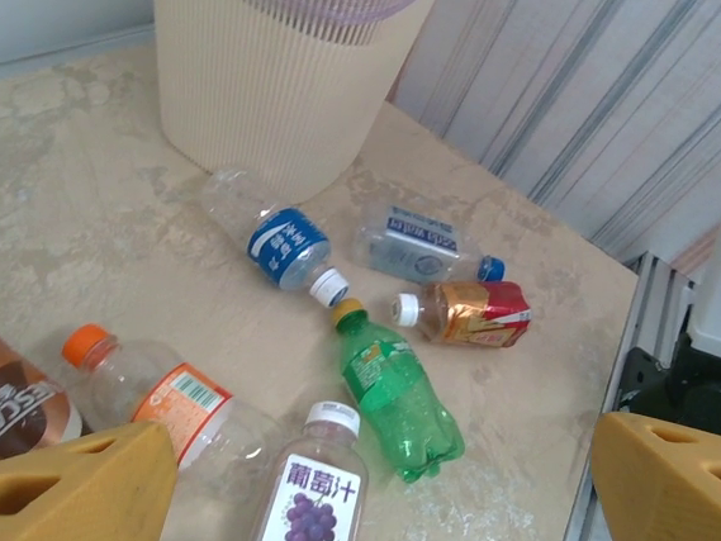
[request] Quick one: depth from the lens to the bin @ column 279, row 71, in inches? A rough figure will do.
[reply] I'd say 16 in.
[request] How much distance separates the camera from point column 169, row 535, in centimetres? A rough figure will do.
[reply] The depth is 32 cm.
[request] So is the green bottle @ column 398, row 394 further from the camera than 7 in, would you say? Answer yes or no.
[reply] yes
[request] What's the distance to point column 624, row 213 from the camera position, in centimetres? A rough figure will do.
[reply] I'd say 71 cm.
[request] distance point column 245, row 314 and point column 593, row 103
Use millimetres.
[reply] 538 mm
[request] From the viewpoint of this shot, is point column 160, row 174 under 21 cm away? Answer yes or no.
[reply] no
